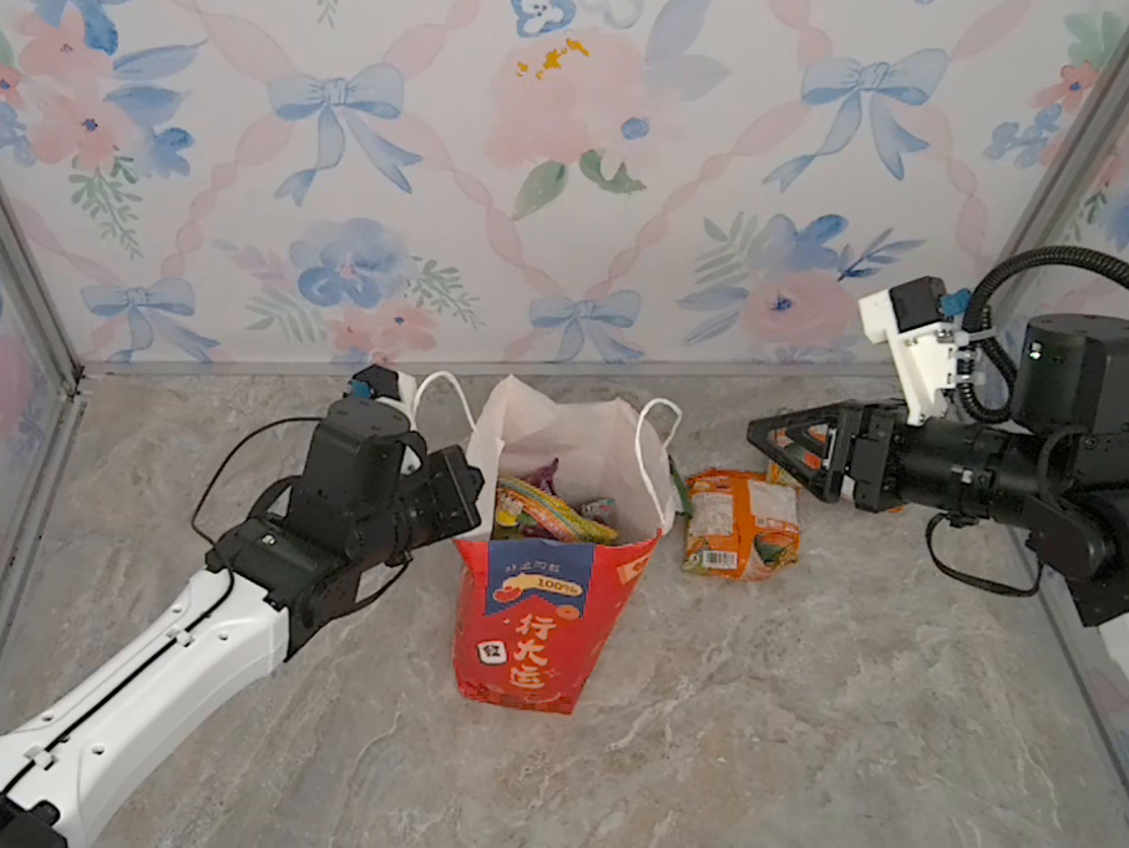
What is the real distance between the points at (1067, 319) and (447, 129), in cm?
66.3
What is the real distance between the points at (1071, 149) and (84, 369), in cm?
120.7
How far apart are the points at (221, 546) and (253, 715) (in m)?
0.40
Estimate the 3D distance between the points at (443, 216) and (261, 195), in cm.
21.1
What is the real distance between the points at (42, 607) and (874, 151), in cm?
104.6
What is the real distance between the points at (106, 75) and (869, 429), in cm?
81.9
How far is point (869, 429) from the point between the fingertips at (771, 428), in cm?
10.2
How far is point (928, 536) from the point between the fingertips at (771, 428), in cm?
13.0
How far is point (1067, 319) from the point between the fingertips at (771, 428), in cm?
19.5
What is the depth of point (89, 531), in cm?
107.1
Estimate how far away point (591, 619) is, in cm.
80.1
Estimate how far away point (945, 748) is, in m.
0.91
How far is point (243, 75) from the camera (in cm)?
96.3
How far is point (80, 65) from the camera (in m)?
0.95
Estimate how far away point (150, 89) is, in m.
0.97
